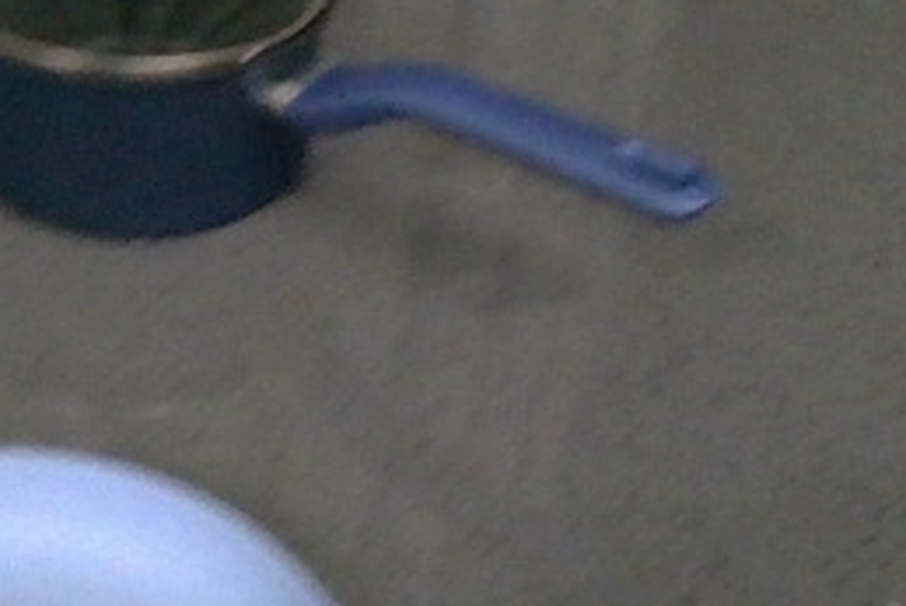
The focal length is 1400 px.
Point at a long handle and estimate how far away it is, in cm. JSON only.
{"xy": [645, 176], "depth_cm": 45.9}
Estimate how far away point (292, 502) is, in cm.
46.4
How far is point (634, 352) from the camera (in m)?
0.536
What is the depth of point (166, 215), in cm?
56.0
